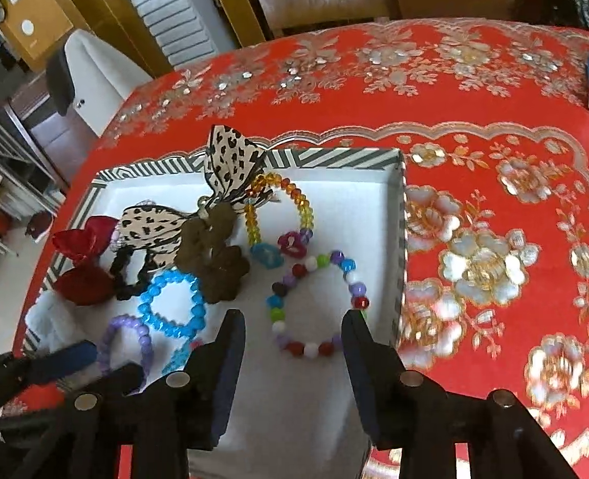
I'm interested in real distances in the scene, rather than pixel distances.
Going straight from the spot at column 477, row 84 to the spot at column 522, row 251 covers 0.20 m.
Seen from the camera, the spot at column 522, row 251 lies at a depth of 0.18 m.
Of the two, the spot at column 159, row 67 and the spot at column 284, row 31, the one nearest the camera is the spot at column 284, row 31.
